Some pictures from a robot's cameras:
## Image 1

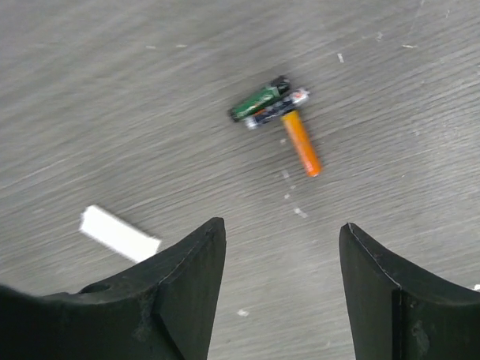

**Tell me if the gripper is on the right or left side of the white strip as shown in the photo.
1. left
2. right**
2. right

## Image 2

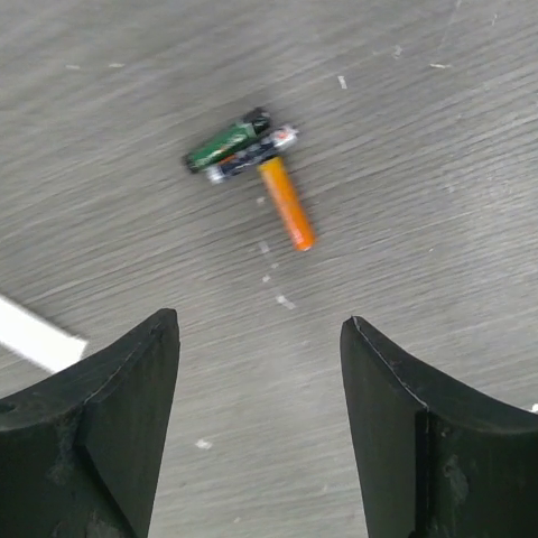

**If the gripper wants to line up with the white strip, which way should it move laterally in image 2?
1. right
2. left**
2. left

